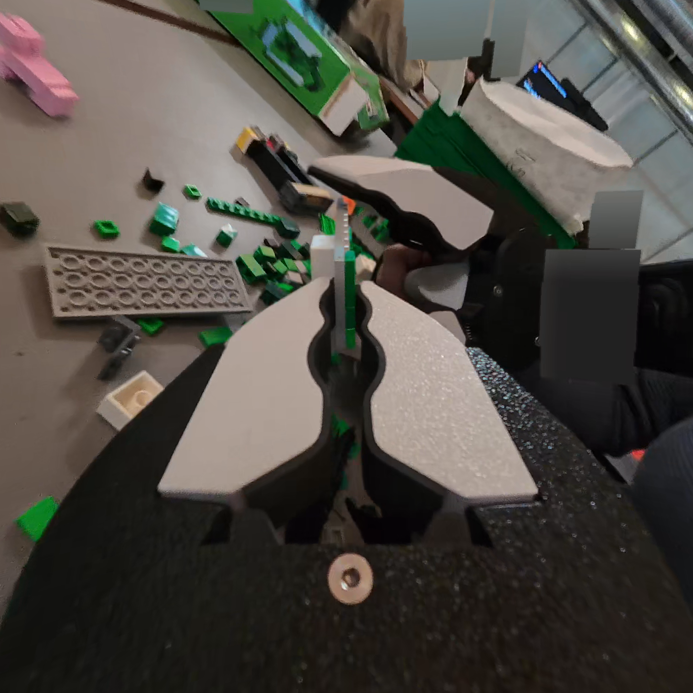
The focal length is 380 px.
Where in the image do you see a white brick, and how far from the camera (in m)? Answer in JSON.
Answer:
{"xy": [131, 398], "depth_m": 0.134}

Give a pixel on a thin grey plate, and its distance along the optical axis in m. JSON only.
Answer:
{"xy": [340, 289], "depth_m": 0.120}

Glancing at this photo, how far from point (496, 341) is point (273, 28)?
498 millimetres

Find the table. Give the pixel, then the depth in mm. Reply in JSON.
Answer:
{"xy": [125, 130], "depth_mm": 221}

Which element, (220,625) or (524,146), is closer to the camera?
(220,625)

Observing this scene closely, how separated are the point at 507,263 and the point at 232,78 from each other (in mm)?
376

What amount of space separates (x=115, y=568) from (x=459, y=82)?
0.56 metres

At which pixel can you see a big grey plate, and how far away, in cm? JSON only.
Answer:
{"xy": [145, 281], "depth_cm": 16.3}

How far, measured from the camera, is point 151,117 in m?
0.25

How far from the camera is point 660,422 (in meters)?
0.34

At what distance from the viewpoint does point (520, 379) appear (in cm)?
33.7

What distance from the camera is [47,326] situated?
0.13 meters

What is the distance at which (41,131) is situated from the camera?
7.00 inches

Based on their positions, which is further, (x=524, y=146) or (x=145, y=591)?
(x=524, y=146)

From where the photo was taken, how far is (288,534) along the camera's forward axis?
151mm

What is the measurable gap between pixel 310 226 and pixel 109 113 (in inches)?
5.95

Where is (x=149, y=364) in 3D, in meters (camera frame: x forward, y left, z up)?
(0.152, 0.077, -0.006)

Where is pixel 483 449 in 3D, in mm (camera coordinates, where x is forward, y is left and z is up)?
(73, -25, -18)

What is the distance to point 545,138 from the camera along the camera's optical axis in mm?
413

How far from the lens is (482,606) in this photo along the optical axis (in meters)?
0.05

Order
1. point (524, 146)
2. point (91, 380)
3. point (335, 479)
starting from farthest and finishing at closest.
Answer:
point (524, 146), point (335, 479), point (91, 380)
